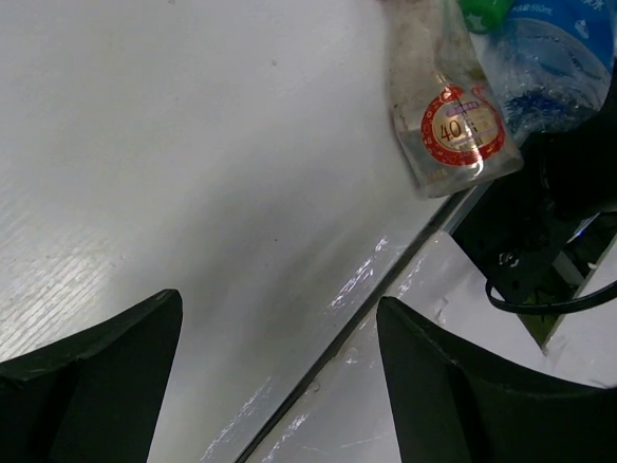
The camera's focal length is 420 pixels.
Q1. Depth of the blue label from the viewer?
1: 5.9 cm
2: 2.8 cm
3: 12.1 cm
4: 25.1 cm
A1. 4

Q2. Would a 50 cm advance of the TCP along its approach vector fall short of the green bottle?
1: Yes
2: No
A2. 2

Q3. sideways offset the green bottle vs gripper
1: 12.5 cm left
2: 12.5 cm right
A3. 2

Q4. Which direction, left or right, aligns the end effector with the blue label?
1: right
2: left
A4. 1

